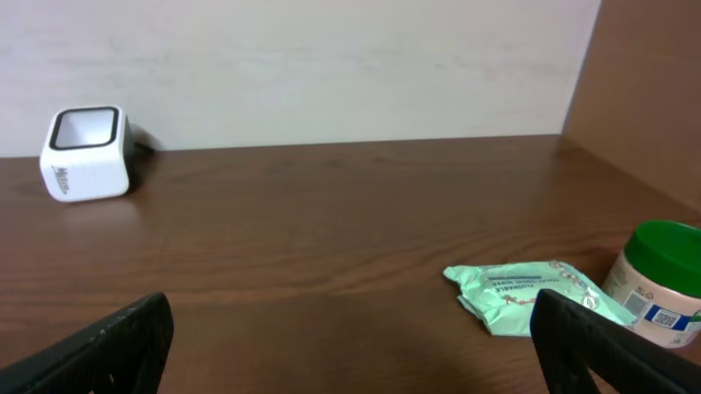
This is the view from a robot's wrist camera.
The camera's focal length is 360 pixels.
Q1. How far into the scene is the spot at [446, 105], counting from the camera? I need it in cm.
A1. 62.9

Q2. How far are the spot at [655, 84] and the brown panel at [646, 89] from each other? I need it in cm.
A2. 1.4

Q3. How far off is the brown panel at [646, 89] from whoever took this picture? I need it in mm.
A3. 513

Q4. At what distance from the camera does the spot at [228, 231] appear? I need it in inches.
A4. 16.0

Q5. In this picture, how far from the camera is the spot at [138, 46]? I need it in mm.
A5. 505

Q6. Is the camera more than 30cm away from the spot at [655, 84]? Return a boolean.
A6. true

